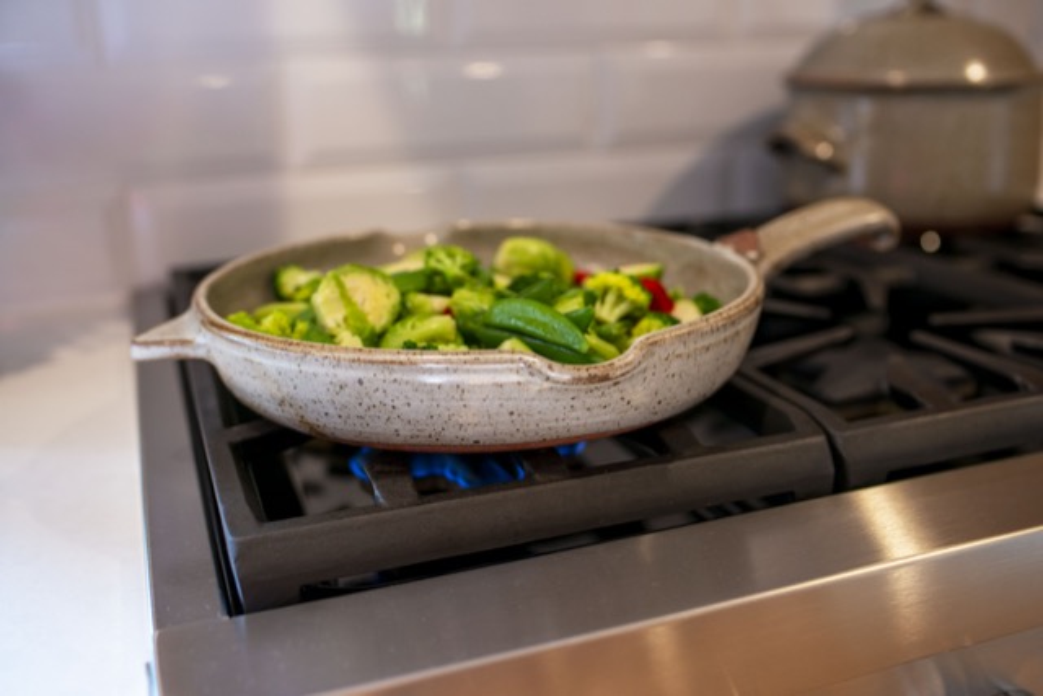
physical length of the speckled glaze skillet:
0.366 m
the skillet handle at pixel (815, 232) width:
0.028 m
